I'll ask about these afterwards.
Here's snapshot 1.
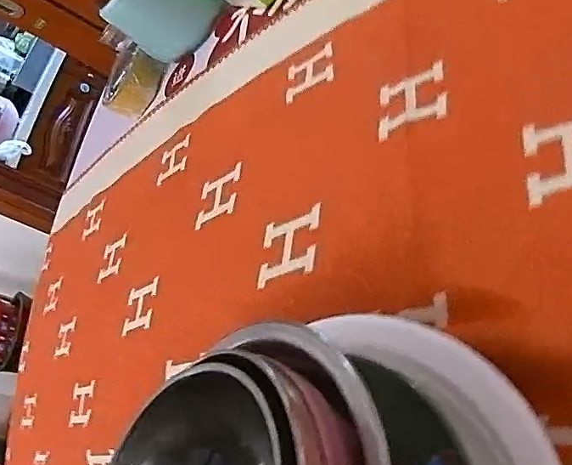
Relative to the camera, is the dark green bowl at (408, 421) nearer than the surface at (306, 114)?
Yes.

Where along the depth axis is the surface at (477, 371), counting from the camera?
178 millimeters.

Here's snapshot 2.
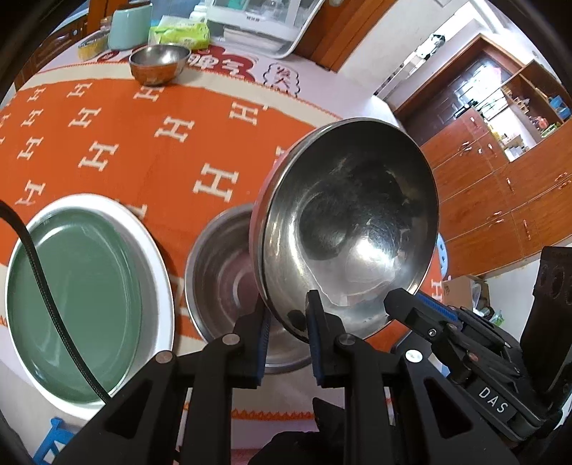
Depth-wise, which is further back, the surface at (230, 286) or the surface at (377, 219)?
The surface at (230, 286).

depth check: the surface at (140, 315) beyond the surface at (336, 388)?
No.

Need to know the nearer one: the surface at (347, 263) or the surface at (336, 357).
The surface at (336, 357).

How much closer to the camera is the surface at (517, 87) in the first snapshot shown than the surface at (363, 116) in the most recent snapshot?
239 millimeters.

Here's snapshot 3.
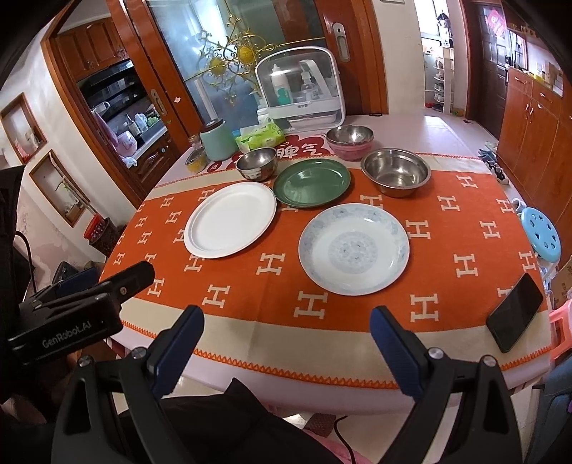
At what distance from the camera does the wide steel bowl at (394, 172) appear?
432 millimeters.

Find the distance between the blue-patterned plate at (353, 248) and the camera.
351 millimeters.

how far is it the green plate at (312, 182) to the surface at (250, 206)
151 millimeters.

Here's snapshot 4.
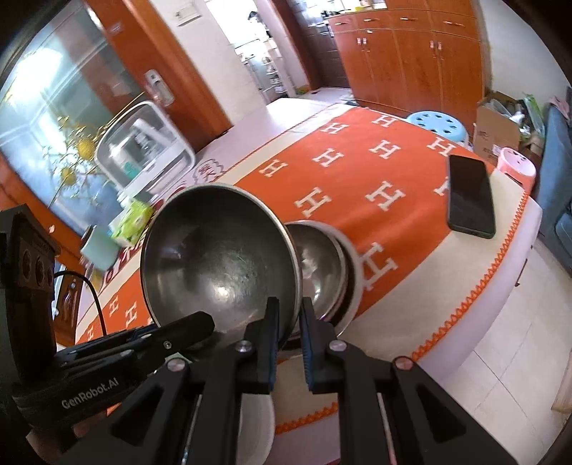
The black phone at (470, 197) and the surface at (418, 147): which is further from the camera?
The surface at (418, 147).

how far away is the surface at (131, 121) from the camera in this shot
453 millimeters.

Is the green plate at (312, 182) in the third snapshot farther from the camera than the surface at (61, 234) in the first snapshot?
No.

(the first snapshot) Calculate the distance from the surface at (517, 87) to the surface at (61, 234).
630 millimeters.

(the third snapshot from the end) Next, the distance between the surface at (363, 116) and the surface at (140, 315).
607 millimeters.

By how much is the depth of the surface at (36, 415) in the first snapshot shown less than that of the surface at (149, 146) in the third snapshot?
859 millimeters.

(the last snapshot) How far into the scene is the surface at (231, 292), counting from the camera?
152 millimeters.

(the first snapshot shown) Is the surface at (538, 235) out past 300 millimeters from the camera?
No.

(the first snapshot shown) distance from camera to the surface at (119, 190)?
575 millimeters.

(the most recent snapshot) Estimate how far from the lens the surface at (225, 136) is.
673 millimeters.

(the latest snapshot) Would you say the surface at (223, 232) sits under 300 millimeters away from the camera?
Yes.

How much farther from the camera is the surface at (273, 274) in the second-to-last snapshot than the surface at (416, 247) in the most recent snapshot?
140 millimeters.

